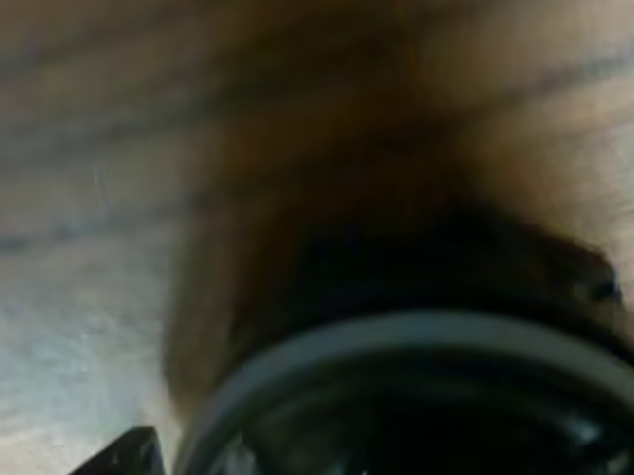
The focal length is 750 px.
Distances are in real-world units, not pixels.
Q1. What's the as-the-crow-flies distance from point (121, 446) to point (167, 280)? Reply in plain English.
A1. The actual distance between point (121, 446) and point (167, 280) is close to 0.8 in.

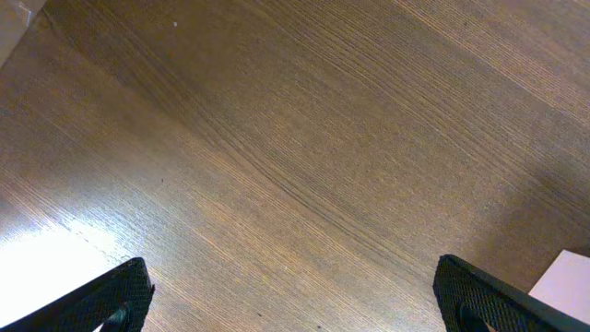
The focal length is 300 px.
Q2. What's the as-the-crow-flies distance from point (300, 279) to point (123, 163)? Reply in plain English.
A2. The actual distance between point (300, 279) and point (123, 163) is close to 10.7 in.

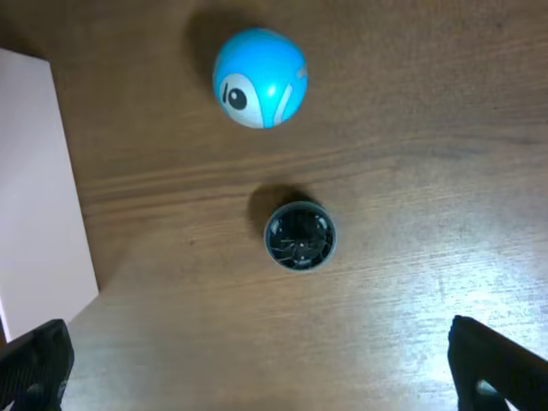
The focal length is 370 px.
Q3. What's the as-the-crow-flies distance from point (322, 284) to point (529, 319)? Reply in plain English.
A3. The actual distance between point (322, 284) and point (529, 319) is close to 6.6 in.

